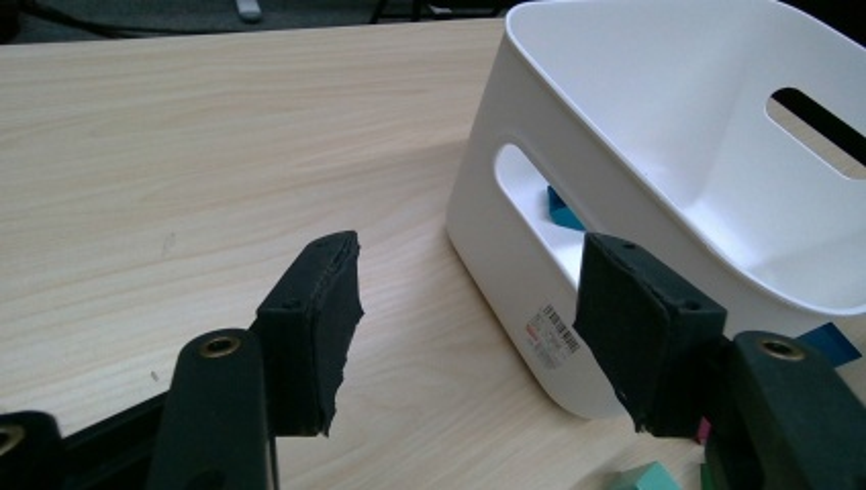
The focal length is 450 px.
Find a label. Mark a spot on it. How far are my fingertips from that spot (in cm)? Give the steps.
Where the fingertips would meet: pixel (470, 274), depth ≈ 11.4 cm
Label: pixel (552, 337), depth ≈ 22.0 cm
Ahead = object depth − fingertip depth = 22.0 − 11.4 = 10.6 cm
Right of the fingertips ≈ 5.0 cm
Down from the fingertips ≈ 3.9 cm
Total distance = √(ahead² + right² + down²) = √(10.6² + 5.0² + 3.9²) = 12.4 cm
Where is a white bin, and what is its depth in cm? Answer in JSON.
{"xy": [632, 84], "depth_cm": 30.9}
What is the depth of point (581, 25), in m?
0.24
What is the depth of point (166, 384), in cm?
21.4
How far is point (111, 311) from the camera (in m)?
0.23
